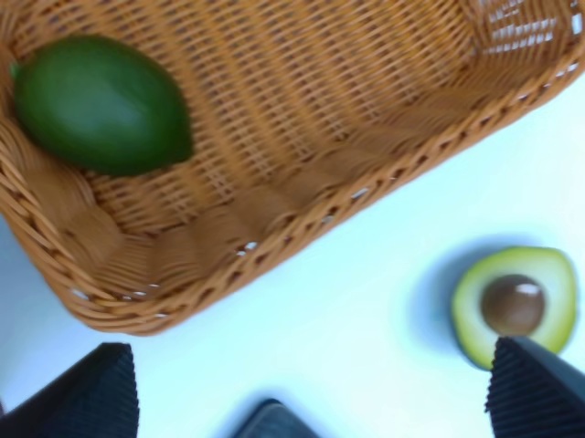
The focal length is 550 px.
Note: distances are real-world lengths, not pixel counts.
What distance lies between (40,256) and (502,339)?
6.46 inches

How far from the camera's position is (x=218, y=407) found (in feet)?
0.972

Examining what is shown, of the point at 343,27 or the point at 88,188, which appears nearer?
the point at 88,188

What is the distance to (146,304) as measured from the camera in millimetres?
216

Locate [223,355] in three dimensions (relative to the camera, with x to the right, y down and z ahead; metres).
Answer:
(-0.040, 0.071, 0.298)

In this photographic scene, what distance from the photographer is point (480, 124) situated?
272 millimetres

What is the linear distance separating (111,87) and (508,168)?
24.2cm

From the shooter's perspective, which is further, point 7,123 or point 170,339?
point 170,339

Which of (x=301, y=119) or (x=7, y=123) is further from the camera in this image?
(x=301, y=119)

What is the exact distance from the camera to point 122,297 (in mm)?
217

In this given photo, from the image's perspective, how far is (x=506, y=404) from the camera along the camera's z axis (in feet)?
0.373

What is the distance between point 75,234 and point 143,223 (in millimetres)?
51

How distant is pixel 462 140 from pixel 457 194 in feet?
0.255

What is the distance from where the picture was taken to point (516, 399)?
0.359ft

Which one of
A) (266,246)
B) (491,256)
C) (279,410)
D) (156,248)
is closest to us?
(266,246)

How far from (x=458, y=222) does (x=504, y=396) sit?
0.770ft

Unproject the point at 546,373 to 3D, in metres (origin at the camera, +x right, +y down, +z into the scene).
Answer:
(0.044, 0.027, 0.099)

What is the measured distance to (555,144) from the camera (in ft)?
1.186

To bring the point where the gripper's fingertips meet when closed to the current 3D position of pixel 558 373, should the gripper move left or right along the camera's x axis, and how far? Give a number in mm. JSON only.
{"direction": "right", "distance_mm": 43}

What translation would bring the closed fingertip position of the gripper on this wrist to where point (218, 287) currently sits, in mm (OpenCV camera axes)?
(-35, -4, 97)

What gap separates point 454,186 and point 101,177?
0.203 metres

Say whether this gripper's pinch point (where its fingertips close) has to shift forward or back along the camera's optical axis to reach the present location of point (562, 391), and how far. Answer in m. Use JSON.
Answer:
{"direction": "back", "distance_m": 0.030}

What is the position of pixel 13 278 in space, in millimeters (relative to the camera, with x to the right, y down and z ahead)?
(-137, 27, 270)

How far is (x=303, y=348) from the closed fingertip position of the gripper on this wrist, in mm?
191

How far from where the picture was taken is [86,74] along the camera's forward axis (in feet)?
0.764

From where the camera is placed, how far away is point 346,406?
0.317 m

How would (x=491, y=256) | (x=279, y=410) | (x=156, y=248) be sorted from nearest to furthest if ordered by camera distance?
(x=156, y=248) < (x=279, y=410) < (x=491, y=256)
